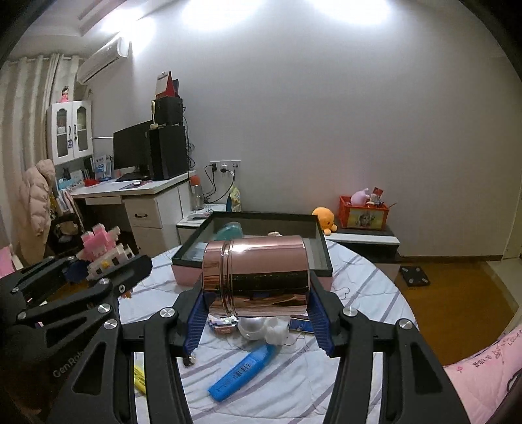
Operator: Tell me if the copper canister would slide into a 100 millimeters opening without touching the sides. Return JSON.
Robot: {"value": true}
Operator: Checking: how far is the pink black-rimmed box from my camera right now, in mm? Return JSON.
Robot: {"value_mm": 526}
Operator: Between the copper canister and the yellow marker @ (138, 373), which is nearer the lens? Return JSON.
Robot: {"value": "copper canister"}
